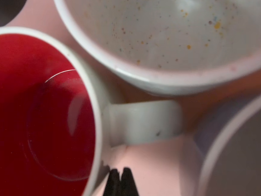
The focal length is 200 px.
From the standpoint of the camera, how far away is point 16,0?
161 mm

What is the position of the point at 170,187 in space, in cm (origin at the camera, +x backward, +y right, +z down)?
(-14.8, 2.6, 5.4)

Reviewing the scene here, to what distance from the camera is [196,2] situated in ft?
0.452

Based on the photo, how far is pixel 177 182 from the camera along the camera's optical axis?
0.483 ft

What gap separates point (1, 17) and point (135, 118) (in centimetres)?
15.3

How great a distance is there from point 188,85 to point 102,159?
41 millimetres

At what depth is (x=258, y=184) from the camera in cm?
13.7

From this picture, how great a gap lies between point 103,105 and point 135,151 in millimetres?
80

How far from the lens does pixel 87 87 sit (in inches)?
2.86

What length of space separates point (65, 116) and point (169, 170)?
0.080 metres

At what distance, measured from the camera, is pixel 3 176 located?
0.388 feet

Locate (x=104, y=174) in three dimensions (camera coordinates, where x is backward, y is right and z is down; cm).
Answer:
(-8.9, -1.1, 2.9)

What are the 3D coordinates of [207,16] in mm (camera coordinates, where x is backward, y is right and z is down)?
(-137, 52, -52)

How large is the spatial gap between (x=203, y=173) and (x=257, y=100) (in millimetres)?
24

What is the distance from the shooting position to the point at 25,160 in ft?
0.458

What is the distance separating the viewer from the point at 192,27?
13.9 centimetres

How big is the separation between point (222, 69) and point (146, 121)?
4.3 centimetres

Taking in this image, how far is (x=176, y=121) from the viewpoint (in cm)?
9.6
